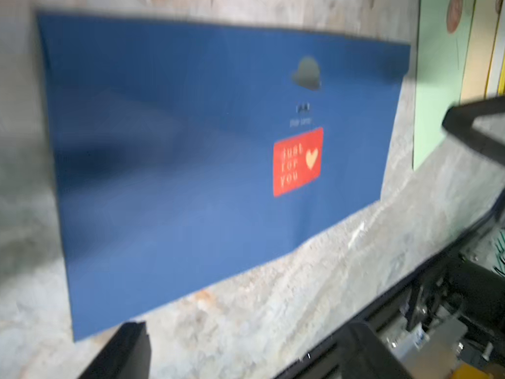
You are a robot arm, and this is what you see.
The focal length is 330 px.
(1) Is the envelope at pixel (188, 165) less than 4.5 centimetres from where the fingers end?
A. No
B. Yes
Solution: A
